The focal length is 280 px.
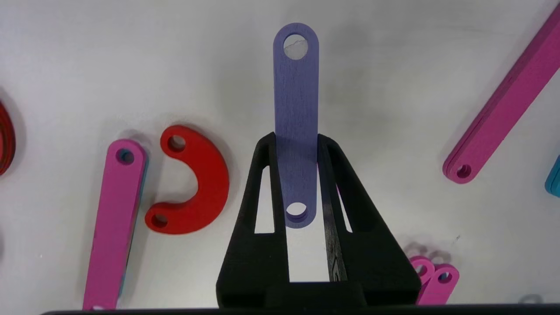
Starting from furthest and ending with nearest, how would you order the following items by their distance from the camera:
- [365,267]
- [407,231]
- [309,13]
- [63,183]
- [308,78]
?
1. [407,231]
2. [63,183]
3. [309,13]
4. [308,78]
5. [365,267]

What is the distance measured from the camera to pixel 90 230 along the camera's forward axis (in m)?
0.177

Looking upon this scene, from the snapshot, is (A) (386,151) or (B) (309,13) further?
(A) (386,151)

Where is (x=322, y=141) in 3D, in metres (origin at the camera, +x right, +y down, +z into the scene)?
(0.020, -0.006, 0.121)

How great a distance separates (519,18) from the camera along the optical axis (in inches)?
6.02

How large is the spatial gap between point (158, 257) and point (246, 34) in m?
0.151

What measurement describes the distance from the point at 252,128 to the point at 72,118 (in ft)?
0.329

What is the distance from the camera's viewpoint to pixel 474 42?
0.155 meters

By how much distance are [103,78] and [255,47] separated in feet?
0.275

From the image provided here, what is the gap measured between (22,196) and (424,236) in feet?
0.841

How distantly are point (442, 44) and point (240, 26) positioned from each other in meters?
0.111

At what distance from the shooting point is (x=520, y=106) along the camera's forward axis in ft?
0.521

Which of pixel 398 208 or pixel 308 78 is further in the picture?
pixel 398 208

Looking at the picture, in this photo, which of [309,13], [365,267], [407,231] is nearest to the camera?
[365,267]

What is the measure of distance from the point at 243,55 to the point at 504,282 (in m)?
0.243

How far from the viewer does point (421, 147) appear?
17.1 centimetres

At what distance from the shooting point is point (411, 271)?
2.68 inches

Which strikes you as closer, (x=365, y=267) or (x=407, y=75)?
(x=365, y=267)

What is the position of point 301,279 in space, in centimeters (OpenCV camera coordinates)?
(1.7, 8.7, 19.6)

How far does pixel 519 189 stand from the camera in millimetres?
183

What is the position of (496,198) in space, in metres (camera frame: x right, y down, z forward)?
(0.145, 0.028, 0.184)

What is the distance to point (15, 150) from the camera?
6.26 inches

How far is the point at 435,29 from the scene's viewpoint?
0.499ft
